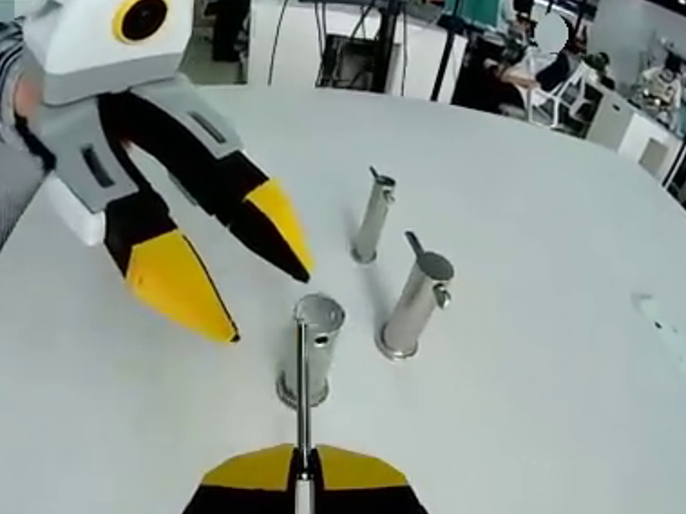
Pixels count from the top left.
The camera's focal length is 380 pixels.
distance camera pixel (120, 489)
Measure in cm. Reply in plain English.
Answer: 12.5 centimeters or so.
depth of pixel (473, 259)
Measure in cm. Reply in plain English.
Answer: Estimated at 29.5 centimeters.
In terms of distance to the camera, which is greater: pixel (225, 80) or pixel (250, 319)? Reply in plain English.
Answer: Pixel (225, 80), it's more distant.
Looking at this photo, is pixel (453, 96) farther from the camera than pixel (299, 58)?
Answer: Yes
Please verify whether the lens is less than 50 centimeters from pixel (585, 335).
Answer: Yes
